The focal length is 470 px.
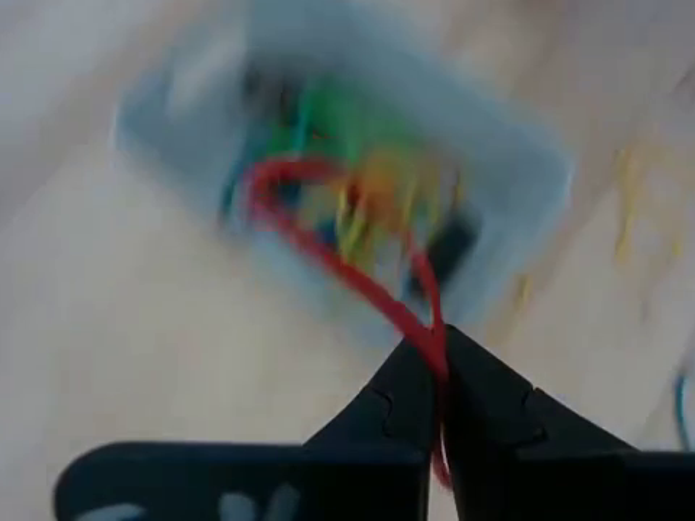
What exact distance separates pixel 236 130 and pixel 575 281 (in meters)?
0.24

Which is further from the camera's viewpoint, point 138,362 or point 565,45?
point 565,45

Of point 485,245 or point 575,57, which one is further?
point 575,57

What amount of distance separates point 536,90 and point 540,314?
0.522 feet

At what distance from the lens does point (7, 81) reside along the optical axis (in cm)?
31.2

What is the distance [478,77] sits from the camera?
1.064 feet

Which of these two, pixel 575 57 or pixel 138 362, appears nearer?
pixel 138 362

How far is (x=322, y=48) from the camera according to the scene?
0.30 meters

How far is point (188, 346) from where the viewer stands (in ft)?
0.90

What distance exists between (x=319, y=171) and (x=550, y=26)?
210 millimetres

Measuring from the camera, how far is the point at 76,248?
0.29m

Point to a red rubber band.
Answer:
[340, 238]

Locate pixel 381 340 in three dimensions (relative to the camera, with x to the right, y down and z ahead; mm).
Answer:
(20, 47, 275)

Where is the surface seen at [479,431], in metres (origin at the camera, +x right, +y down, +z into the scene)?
(0.019, 0.025, 0.067)

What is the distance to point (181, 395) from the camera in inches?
10.59

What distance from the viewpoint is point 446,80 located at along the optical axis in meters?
0.25

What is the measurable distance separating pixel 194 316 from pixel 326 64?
0.596ft

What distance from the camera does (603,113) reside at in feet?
1.05
